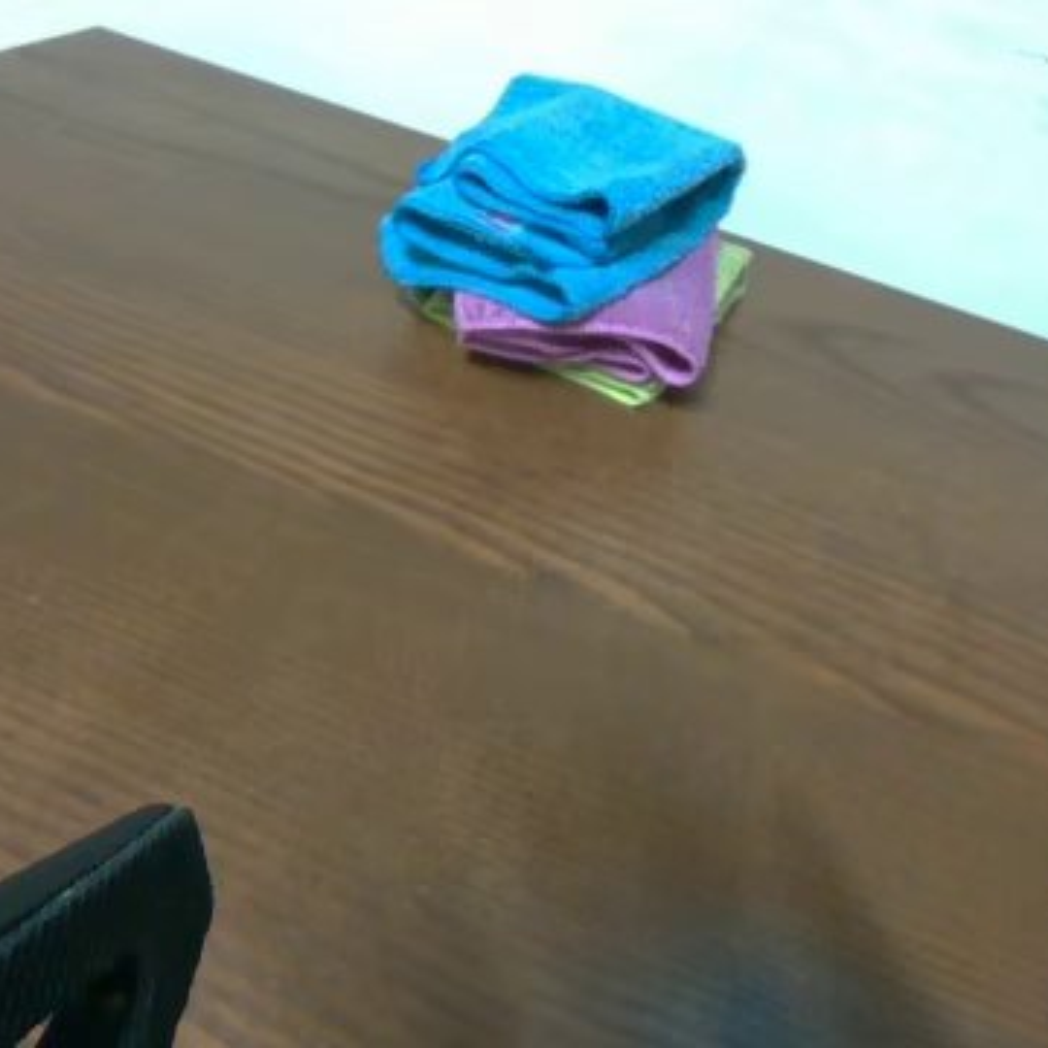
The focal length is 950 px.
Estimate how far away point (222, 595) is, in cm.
29.7
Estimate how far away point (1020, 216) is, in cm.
57.6
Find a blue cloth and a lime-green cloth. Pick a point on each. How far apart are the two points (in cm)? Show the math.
Blue cloth: at (577, 190), depth ≈ 38.4 cm
Lime-green cloth: at (636, 394), depth ≈ 42.2 cm
Offset in the image plane ≈ 8.1 cm
Depth offset = 42.2 - 38.4 = 3.8 cm
Straight-line distance = sqrt(offset in the image plane^2 + depth offset^2) = sqrt(8.1^2 + 3.8^2) = 8.9 cm
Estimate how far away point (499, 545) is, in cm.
34.1
